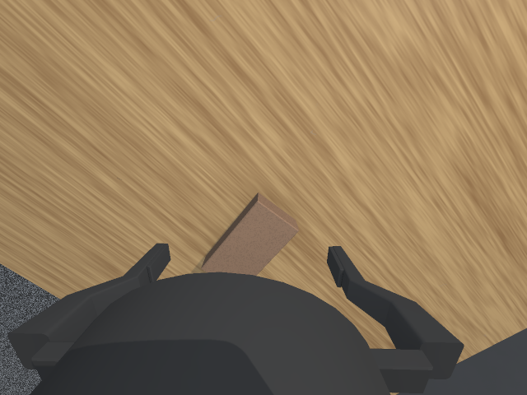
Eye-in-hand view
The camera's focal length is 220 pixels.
Check whether the end effector's approach axis comes within 1 centimetre of the box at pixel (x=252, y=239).
no
You're looking through the wrist camera. How would you move to aim straight at the spot at pixel (x=516, y=75) in centimetres?
The offset is 20.0 centimetres to the right and 10.5 centimetres up.
In the gripper's own frame, what's the up/down move from the current aim to the spot at pixel (x=454, y=271) in centimetres?
Offset is 7.8 centimetres down.
If you want to line up with the spot at pixel (x=203, y=58), is it a left or a right move?
Left, judging by the image.
Estimate the distance from the camera to the box. Measure in centimetres.
18.7 centimetres or so.
